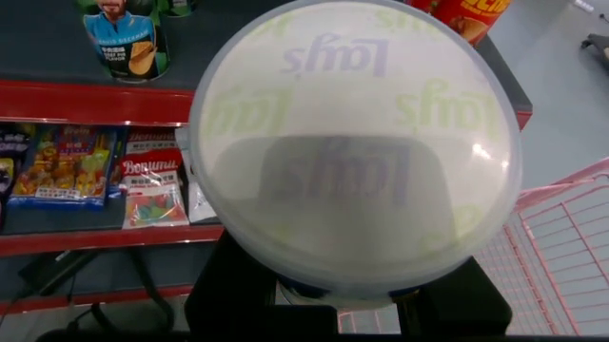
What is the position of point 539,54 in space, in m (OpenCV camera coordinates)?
(1.644, -0.842, 2.204)

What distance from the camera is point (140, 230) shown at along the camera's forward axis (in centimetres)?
64.1

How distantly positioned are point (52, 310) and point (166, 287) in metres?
0.308

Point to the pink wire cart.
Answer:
(561, 256)

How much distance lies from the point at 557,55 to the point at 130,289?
9.512 feet

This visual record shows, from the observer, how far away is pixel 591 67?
2.226m

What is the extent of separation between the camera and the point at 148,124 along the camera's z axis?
0.333 meters

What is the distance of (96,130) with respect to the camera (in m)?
0.681

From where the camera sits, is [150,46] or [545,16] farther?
[545,16]

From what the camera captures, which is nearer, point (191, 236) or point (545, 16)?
point (191, 236)

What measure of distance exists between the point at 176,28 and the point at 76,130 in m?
0.461

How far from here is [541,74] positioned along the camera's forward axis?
2104 mm

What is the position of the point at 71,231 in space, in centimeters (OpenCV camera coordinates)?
(-45.3, 11.1, 61.3)

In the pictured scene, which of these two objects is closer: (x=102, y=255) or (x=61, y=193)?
(x=61, y=193)

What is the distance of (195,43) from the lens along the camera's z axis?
1.185ft

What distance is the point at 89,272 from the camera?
923 mm

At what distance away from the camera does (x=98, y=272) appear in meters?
0.927

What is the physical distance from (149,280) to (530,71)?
2493 mm
